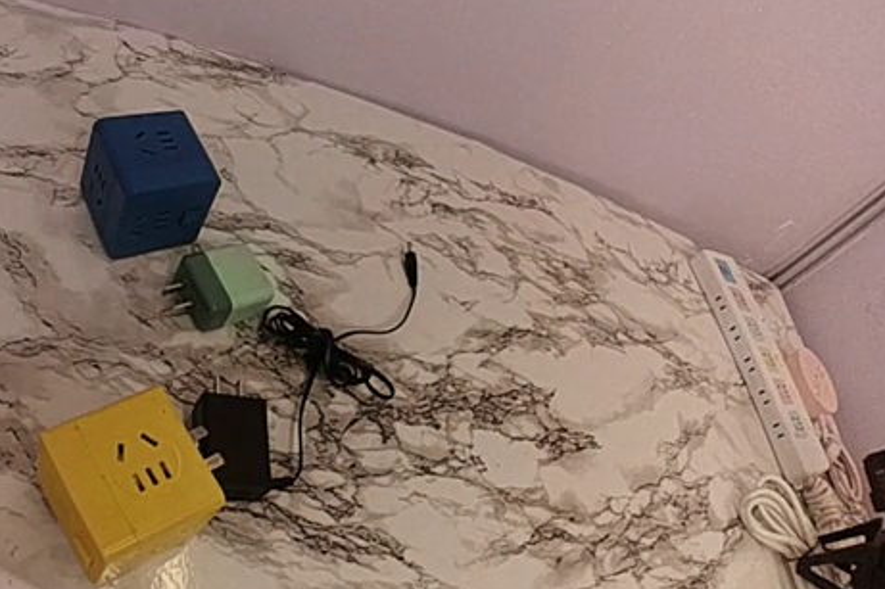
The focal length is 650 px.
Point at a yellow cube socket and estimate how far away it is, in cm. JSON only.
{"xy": [127, 480], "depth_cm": 23.5}
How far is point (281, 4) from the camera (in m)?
0.478
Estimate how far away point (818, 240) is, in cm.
86.8
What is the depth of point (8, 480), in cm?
25.7
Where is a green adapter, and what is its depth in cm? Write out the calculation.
Pixel: (223, 288)
Edge pixels: (177, 297), (271, 274)
Size in pixels = sqrt((271 - 177)^2 + (297 - 274)^2) = 97 px
Physical size: about 5.6 cm
Depth = focal length * physical size / size in pixels = 650 * 5.6 / 97 = 37.5 cm
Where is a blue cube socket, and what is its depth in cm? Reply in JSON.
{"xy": [150, 185], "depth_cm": 31.8}
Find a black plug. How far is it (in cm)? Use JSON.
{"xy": [239, 440], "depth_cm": 30.7}
